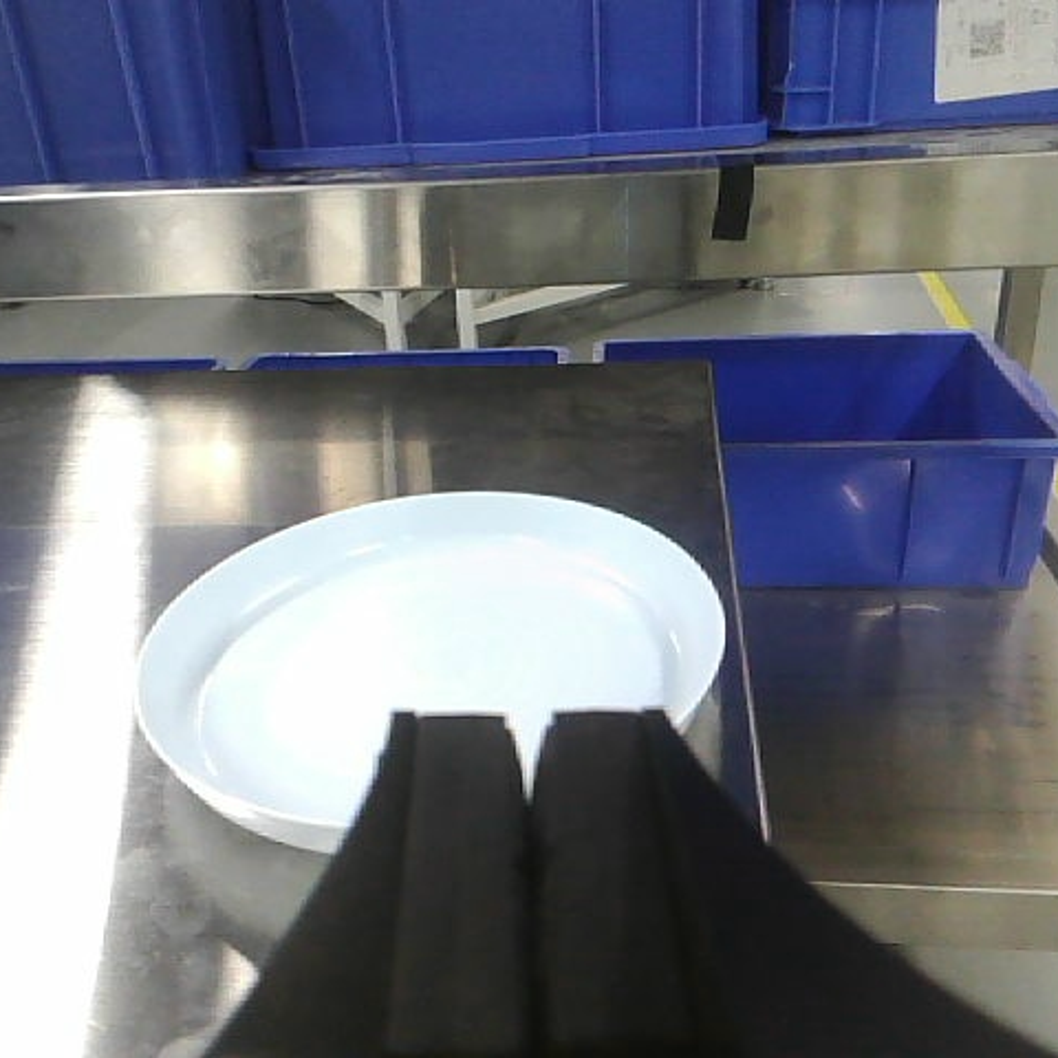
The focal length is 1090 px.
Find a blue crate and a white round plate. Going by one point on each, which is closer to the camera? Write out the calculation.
Blue crate: pixel (887, 457), depth ≈ 106.0 cm
White round plate: pixel (525, 607), depth ≈ 38.2 cm
Comparison: 38.2 < 106.0
Answer: white round plate
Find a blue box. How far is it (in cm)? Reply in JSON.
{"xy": [858, 65], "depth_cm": 72.0}
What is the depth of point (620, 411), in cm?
54.3
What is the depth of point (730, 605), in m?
0.38
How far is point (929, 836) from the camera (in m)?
0.82
